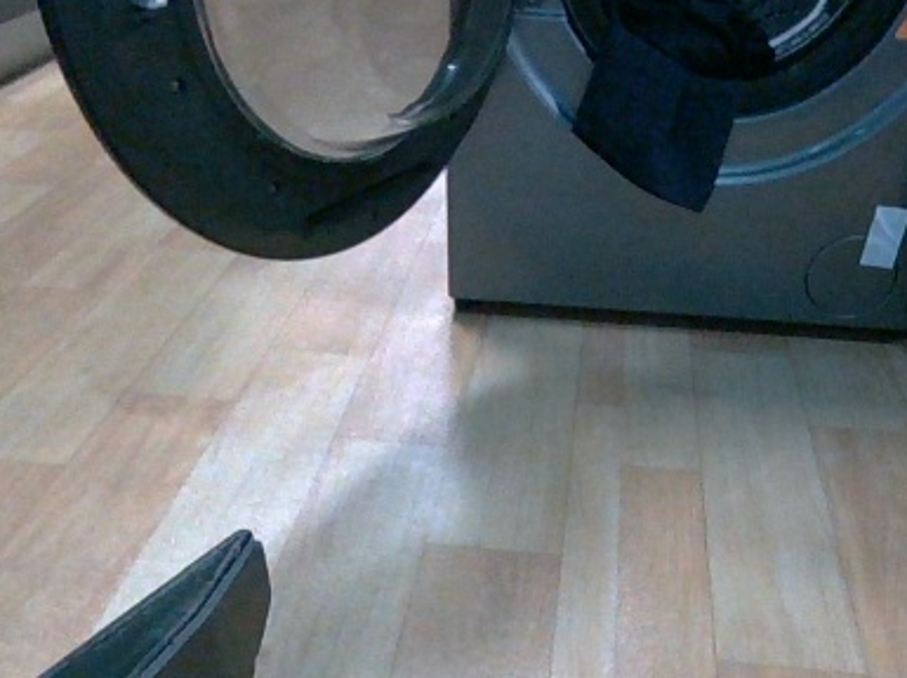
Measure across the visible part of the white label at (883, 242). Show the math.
Real span ≈ 7.4 cm
Edge pixels: (876, 268), (894, 209)
Span in the image = √((894 - 876)² + (268 - 209)²) = 62 px
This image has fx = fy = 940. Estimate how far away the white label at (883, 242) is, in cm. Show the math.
Depth = focal length · real span / span in the image = 940 · 7.4 / 62 = 112.2 cm
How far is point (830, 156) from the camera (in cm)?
107.2
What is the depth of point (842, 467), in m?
1.015
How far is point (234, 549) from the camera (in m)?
0.095
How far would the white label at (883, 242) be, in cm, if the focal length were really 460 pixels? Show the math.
Depth = focal length · real span / span in the image = 460 · 7.4 / 62 = 54.9 cm
